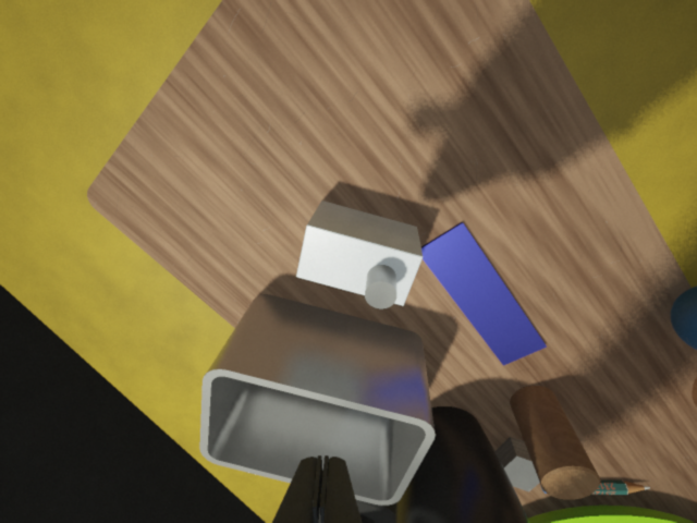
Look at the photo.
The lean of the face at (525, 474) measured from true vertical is 90 deg.
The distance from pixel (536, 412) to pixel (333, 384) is 15.4 centimetres.
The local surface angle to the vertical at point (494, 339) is 90 deg.
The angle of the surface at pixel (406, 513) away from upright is 6 deg.
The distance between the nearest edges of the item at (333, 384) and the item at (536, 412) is 8.0 centimetres.
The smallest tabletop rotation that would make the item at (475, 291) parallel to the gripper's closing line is 53 deg.
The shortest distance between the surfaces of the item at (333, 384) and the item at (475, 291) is 3.7 centimetres.
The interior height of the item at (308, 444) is 7.0 centimetres.
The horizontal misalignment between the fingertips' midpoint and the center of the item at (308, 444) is 9.4 centimetres.
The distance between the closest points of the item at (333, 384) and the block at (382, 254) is 4.7 centimetres.
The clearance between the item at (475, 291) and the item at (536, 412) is 2.9 centimetres.
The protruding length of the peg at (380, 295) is 1.7 centimetres.
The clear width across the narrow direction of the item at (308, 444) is 7.8 centimetres.
